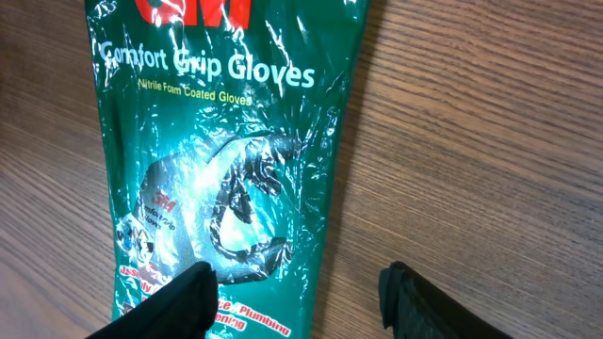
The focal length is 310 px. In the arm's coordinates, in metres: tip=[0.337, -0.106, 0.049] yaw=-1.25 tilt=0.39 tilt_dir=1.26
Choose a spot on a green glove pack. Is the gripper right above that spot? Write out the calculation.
Green glove pack: at (222, 73)
Where the gripper would land: (338, 212)
Error right in the picture ≈ -0.050 m
Error up in the picture ≈ 0.065 m
Picture right, in the arm's axes = (cos(yaw), sin(yaw)) = (cos(-1.25), sin(-1.25)) = (0.315, -0.949)
Picture up, in the arm's axes = (-sin(yaw), cos(yaw)) = (0.949, 0.315)
Move = error right × picture right + error up × picture up = -0.050 × (0.315, -0.949) + 0.065 × (0.949, 0.315) = (0.046, 0.068) m
Target = tip + move = (0.337, -0.106) + (0.046, 0.068) = (0.383, -0.038) m
Distance to move = √(0.046² + 0.068²) = 0.082 m
Lined up (within 0.02 m)? 0.082 ≥ 0.02, so no
